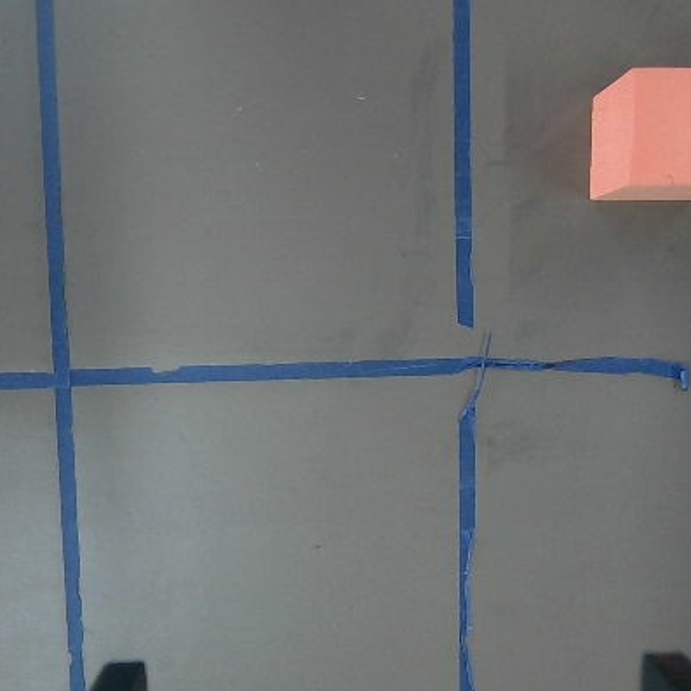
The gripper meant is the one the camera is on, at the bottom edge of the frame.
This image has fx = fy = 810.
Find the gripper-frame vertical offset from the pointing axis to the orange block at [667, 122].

Move 6.5 in up.

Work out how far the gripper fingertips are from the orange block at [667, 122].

My estimate: 14.1 in.

